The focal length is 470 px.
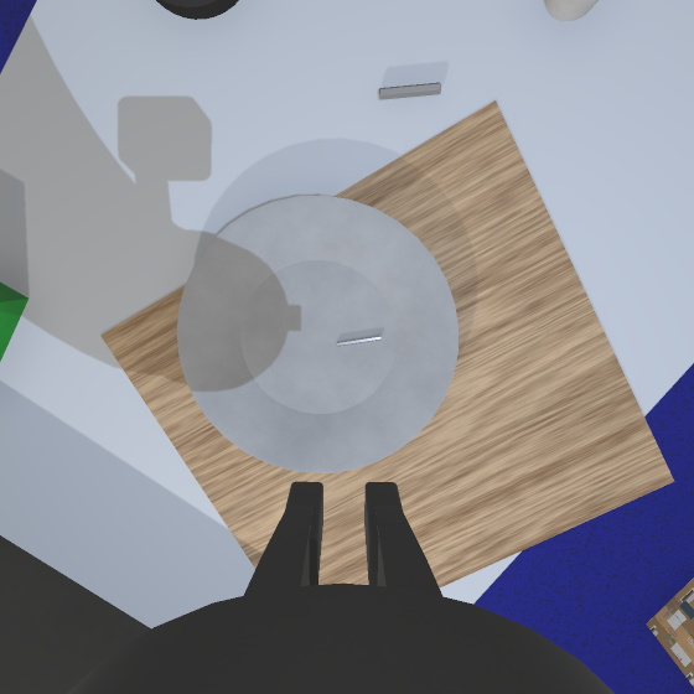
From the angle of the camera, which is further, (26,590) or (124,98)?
(26,590)

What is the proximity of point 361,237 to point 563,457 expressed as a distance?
10.11 inches

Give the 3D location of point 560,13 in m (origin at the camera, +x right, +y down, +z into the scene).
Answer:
(0.152, -0.237, 0.332)

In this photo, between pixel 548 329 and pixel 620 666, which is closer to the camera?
pixel 548 329

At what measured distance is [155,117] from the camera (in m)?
0.364

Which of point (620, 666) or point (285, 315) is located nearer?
point (285, 315)

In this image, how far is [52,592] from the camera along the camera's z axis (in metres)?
0.612

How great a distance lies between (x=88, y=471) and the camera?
16.82 inches

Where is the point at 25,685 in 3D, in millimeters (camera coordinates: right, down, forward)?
(-351, 370, 510)

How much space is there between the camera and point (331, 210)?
35.7cm

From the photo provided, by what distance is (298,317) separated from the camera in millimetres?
387

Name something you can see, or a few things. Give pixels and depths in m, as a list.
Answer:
- plate (293, 326): 0.388 m

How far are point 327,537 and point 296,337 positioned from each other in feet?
0.619

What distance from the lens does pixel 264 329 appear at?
1.278 feet

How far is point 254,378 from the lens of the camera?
0.398 m

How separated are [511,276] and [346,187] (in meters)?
0.150

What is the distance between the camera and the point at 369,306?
15.06 inches

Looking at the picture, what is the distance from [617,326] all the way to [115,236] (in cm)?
41.8
